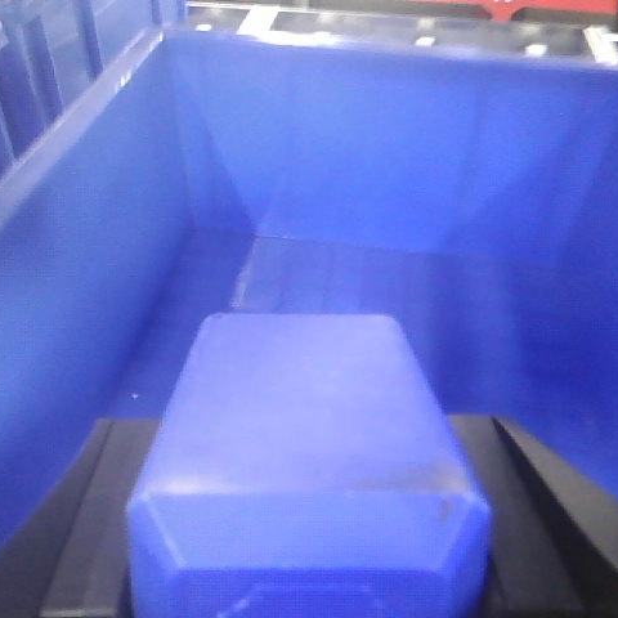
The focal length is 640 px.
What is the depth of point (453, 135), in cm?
47.9
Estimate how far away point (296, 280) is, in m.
0.509
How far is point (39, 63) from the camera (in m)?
0.548
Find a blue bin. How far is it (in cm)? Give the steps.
Position in the image: (307, 488)
Opposite edges: (146, 466), (466, 466)
Size in the image = 466 - 146 = 320 px
Actual size ≈ 3.8 cm
Distance = focal length * actual size / size in the image = 640 * 3.8 / 320 = 7.6 cm
